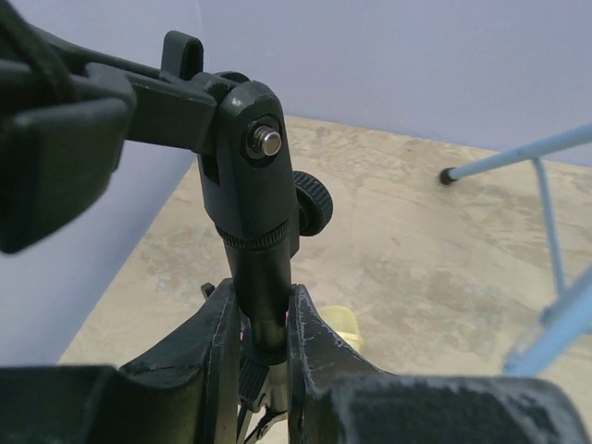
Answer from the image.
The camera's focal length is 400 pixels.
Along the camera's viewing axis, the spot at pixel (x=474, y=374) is 0.358 metres out.
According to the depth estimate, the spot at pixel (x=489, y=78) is 0.480 metres from the camera.
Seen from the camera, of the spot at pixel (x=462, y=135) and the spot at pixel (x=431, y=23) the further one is the spot at pixel (x=462, y=135).
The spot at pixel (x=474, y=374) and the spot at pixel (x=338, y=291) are 0.144 metres apart.
